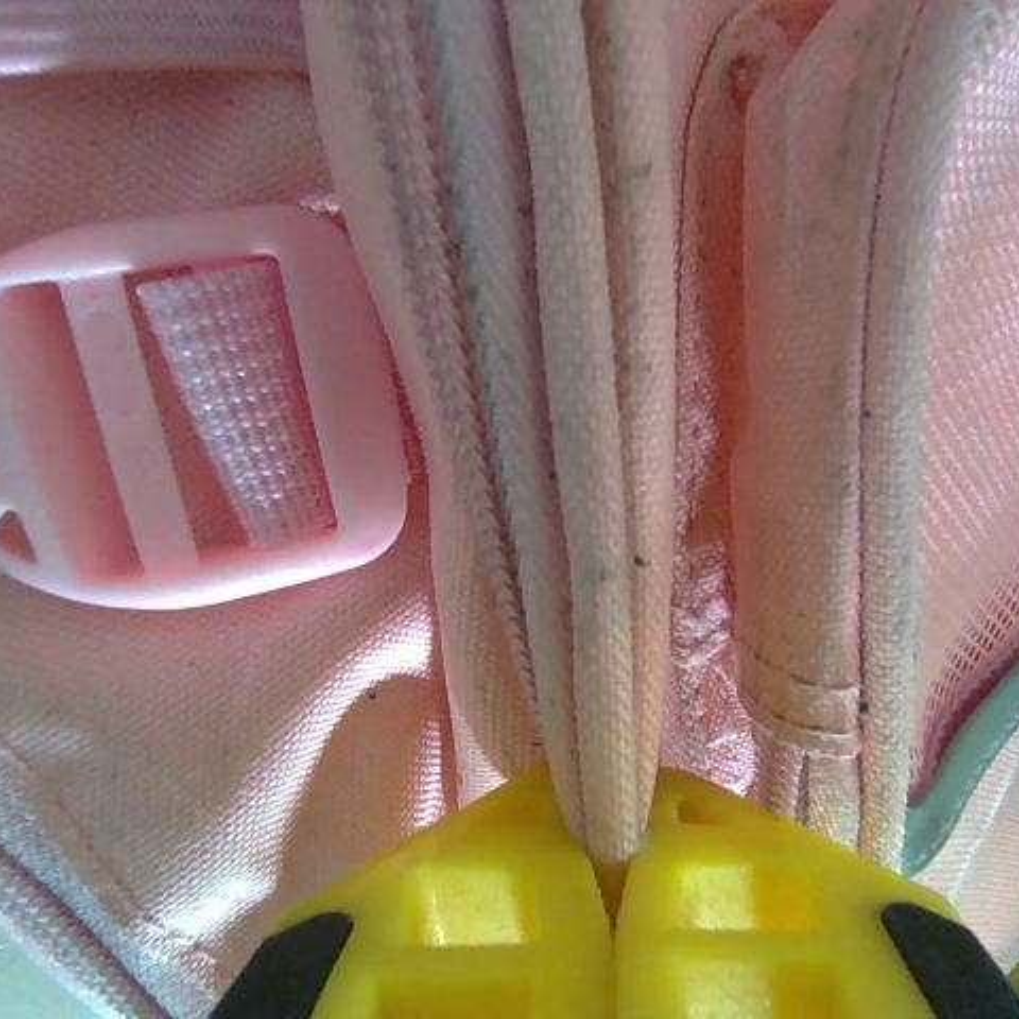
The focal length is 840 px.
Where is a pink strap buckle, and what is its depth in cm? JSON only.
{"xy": [109, 461], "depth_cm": 7.9}
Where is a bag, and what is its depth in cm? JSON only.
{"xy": [761, 457], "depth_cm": 8.9}
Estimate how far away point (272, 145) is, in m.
0.09
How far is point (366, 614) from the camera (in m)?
0.10
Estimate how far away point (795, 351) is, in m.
0.08
